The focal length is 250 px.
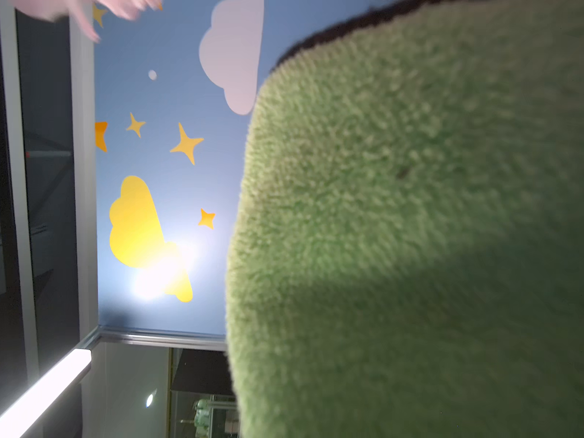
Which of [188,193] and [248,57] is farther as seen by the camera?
[188,193]

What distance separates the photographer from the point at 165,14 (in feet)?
2.08

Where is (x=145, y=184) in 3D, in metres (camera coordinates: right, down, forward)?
(-0.440, -0.098, 0.749)

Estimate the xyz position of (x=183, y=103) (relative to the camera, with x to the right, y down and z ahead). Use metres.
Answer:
(-0.303, -0.305, 0.689)

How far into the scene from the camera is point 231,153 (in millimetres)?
724

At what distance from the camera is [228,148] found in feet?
2.36

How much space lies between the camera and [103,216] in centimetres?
78.1

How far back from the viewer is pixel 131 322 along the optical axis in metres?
0.87

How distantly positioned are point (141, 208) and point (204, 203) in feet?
0.64

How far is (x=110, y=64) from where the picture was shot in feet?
2.20

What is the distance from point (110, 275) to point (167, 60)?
0.65 meters

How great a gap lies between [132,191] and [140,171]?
0.07m

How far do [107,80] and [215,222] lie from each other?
46.8 cm

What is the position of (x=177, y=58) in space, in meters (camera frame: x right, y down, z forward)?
(-0.307, -0.407, 0.660)

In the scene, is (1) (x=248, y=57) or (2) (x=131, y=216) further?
(2) (x=131, y=216)

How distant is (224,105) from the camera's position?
69.1 cm

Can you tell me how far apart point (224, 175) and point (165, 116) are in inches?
8.64

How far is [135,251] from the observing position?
2.632 ft

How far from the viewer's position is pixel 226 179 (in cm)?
74.3

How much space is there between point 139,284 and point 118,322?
16.2 cm
